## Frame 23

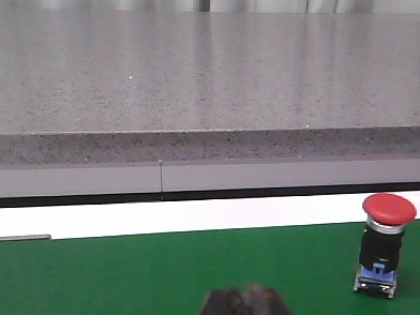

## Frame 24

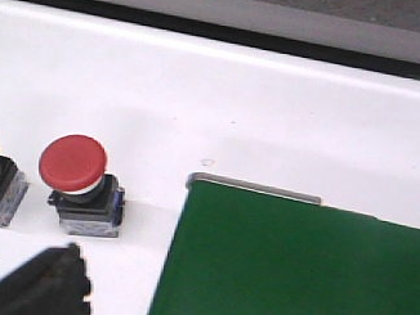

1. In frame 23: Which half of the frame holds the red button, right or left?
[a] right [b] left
a
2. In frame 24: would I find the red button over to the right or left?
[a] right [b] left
b
